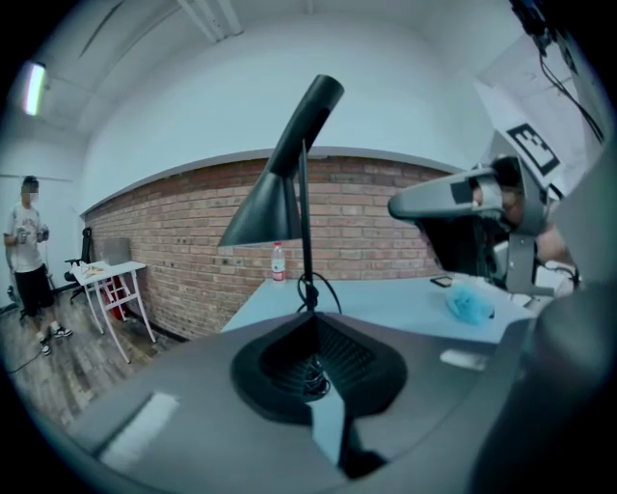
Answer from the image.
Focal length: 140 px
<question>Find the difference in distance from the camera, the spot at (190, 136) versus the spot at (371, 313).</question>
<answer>about 11.0 cm</answer>
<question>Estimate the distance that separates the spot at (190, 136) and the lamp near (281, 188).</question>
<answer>about 92.9 cm</answer>
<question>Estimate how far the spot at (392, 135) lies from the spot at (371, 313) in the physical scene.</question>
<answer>about 78.9 cm</answer>
